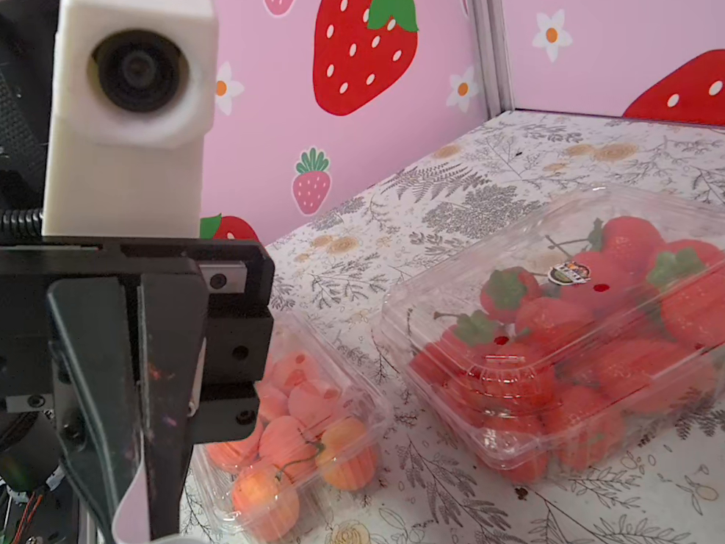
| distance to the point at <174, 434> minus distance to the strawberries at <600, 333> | -22.1 centimetres. |
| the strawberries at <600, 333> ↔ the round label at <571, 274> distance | 3.7 centimetres. |
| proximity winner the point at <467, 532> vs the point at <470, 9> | The point at <467, 532>. |
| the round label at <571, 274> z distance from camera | 35.1 centimetres. |
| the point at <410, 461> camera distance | 36.8 centimetres. |
